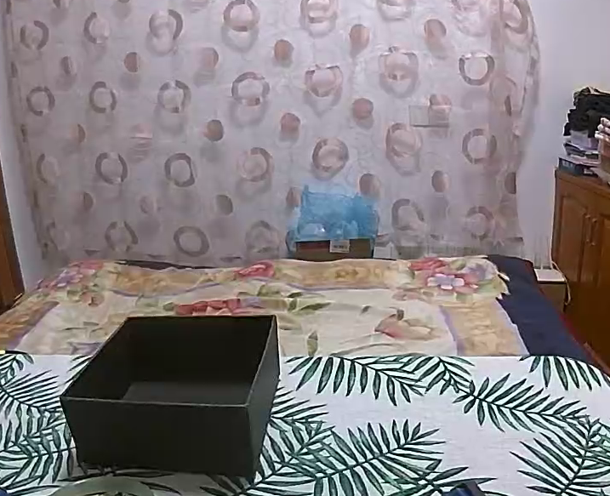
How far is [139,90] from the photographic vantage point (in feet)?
6.937

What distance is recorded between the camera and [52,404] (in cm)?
39.3

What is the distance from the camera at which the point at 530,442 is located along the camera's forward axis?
33.0cm

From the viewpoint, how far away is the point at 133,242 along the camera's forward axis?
2.287 meters

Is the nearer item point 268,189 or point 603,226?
point 603,226

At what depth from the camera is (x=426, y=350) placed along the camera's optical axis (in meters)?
1.059

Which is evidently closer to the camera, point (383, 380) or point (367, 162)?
point (383, 380)

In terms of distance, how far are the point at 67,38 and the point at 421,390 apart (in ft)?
7.437

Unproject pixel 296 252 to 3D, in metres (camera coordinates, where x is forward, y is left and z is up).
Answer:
(2.057, 0.033, -0.016)

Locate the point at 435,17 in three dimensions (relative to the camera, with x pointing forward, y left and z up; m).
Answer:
(1.988, -0.556, 0.966)

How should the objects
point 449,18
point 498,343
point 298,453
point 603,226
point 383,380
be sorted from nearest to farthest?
1. point 298,453
2. point 383,380
3. point 498,343
4. point 603,226
5. point 449,18

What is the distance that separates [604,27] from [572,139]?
1.884 ft

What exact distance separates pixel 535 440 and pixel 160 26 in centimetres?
216.4

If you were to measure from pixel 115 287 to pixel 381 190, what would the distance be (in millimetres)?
1197

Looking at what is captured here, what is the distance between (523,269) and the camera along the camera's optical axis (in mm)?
1475

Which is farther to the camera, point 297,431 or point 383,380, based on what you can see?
point 383,380

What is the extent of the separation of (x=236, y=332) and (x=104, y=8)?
6.981 ft

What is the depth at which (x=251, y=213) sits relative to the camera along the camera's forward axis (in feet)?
7.362

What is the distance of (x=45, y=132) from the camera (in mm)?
2160

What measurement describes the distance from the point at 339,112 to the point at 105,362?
190.7 centimetres

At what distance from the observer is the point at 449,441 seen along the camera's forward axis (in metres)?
0.337

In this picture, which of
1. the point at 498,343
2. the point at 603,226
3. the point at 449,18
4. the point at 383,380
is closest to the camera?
the point at 383,380

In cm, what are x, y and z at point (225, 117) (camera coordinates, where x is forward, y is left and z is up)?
(214.6, 31.6, 55.2)
